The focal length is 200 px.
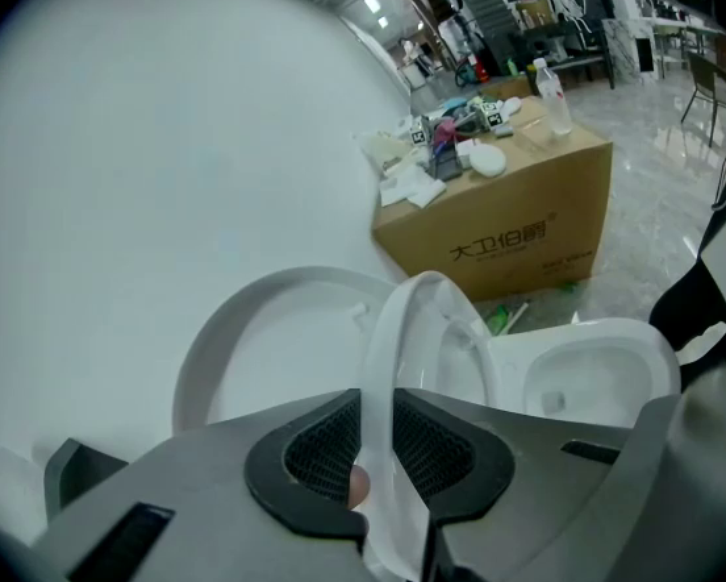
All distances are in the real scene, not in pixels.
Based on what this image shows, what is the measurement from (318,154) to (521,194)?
0.622 metres

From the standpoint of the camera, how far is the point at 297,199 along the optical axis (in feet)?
1.518

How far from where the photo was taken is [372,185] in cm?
80.8

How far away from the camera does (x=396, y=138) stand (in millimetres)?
764

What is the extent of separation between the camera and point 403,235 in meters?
0.668

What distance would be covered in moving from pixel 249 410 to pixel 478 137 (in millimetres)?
974

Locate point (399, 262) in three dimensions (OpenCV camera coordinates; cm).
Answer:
(14.8, -11.6, 79.6)

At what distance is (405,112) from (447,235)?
93.04 inches

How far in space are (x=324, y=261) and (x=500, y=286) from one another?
765 mm

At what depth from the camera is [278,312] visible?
7.85 inches

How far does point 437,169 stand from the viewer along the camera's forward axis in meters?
0.619

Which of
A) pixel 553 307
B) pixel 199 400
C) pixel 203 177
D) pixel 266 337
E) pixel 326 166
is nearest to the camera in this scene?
pixel 199 400

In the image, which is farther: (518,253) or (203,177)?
(518,253)

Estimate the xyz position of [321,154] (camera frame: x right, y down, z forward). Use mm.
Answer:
(-140, -450, 575)

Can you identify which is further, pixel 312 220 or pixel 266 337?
pixel 312 220

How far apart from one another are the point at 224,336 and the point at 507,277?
3.023 ft

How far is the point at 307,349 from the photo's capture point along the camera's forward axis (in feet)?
0.679

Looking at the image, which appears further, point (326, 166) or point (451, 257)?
point (451, 257)

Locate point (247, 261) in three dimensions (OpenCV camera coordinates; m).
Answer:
(-0.212, -0.055, 0.337)

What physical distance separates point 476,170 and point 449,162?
180 millimetres

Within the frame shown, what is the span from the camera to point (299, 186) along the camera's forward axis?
1.556 ft

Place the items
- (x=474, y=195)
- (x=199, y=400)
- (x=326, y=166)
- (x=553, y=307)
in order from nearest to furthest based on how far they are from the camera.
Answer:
(x=199, y=400) → (x=474, y=195) → (x=326, y=166) → (x=553, y=307)

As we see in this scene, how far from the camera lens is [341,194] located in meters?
0.613
